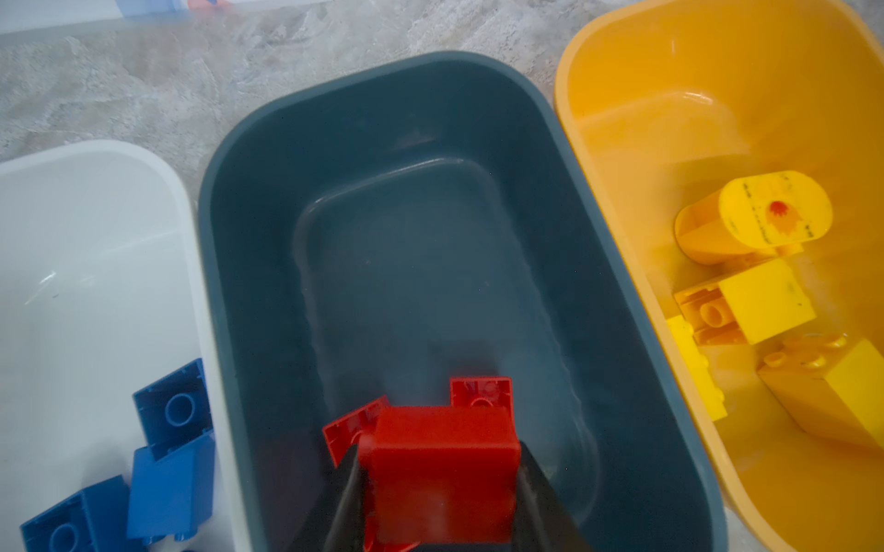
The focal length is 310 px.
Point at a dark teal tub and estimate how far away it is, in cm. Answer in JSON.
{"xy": [249, 286], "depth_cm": 14.5}
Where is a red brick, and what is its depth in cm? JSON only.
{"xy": [442, 430], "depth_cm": 8.4}
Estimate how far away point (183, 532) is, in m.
0.155
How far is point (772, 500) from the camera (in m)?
0.150
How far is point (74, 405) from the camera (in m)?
0.179
